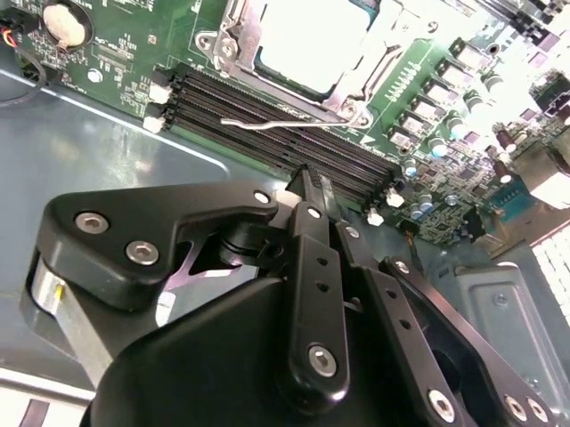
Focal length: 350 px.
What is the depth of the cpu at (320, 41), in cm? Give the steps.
Real size ≈ 4.8 cm
Edges: (263, 19), (358, 56)
Size in pixels = √((358 - 263)² + (56 - 19)²) = 102 px
Depth = focal length × real size / size in pixels = 350 × 4.8 / 102 = 16.5 cm
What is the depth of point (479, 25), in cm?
16.1
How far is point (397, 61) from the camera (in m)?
0.172
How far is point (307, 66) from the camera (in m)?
0.175
